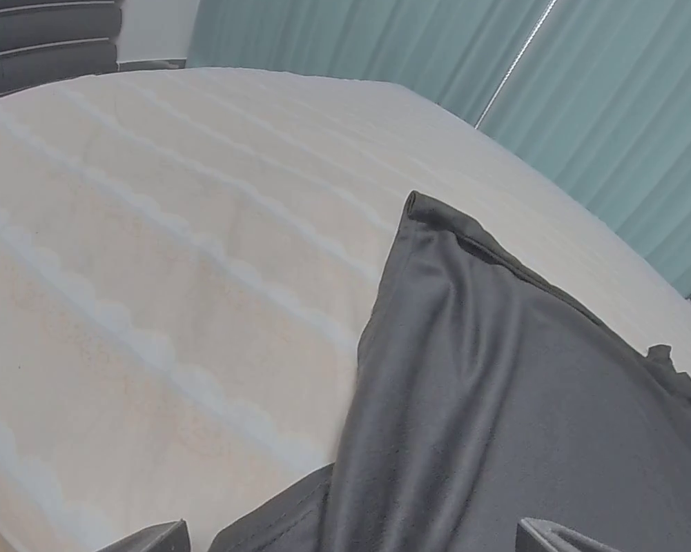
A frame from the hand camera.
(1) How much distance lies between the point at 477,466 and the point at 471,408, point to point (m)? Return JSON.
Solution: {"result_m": 0.036}
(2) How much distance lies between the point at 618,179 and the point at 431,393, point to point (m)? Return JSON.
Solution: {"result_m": 1.690}
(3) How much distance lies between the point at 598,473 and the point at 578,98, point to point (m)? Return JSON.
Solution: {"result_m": 1.611}
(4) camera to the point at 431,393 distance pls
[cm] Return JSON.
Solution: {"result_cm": 18.3}
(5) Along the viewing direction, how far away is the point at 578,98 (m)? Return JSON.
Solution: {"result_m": 1.284}
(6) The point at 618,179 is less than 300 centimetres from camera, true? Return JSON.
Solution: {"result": true}
